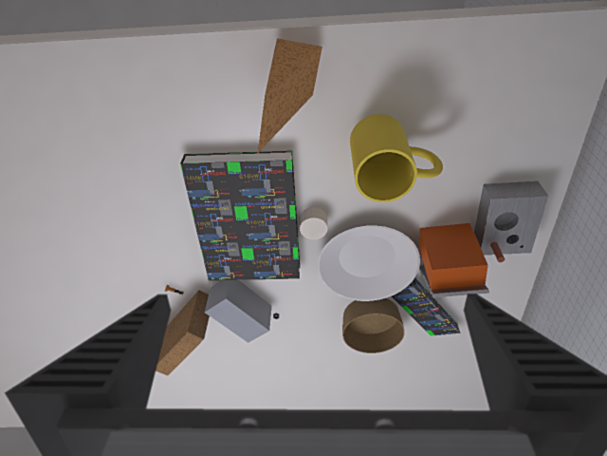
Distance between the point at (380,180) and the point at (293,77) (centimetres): 17.4
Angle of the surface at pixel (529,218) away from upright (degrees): 90
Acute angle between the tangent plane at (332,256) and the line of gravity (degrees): 58
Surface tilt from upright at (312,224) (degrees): 90
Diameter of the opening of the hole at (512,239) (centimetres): 1.6
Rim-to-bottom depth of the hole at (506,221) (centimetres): 1.2
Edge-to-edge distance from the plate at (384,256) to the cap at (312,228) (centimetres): 1.2
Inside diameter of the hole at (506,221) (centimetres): 3.0
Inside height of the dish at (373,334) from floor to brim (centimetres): 3.6
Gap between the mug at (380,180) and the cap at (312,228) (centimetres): 8.9
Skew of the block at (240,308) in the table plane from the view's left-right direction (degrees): 50
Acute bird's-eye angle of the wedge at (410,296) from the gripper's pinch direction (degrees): 52
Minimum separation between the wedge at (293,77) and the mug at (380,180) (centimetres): 6.3
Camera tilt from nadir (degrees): 38
